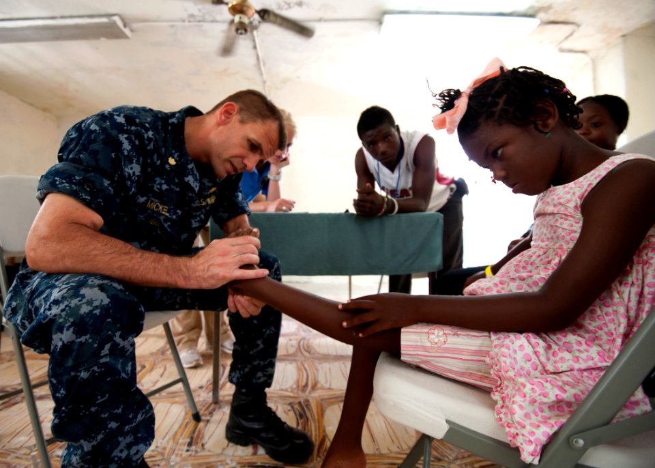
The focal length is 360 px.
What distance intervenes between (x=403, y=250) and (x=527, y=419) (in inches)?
53.9

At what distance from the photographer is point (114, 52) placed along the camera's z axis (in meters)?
4.60

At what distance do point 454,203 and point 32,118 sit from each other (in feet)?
23.7

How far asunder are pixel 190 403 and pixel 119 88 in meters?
5.73

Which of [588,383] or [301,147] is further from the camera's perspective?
[301,147]

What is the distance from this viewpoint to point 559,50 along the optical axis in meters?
4.61

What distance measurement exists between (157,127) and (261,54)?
3990 millimetres

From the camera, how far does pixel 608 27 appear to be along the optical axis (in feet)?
13.8

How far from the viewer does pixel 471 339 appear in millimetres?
715

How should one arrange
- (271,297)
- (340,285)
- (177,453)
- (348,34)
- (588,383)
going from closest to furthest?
1. (588,383)
2. (271,297)
3. (177,453)
4. (348,34)
5. (340,285)

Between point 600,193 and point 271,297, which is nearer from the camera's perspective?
point 600,193

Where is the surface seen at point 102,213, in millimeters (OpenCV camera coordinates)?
(-626, -58, 1010)

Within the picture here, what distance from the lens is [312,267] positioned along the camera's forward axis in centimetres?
190

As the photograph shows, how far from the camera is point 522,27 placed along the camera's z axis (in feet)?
13.3

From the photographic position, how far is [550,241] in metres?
0.84

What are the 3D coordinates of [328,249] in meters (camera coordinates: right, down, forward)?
(0.01, 0.08, 1.91)

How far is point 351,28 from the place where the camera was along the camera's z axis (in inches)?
162

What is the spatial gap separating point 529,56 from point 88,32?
529 cm

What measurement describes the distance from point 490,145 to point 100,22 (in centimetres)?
449

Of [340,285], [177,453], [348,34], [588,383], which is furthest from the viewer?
[340,285]

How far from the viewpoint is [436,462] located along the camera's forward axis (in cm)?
122

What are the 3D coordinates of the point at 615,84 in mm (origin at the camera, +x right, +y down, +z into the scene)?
(3544, -1837, 4480)

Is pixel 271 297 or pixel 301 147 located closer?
pixel 271 297
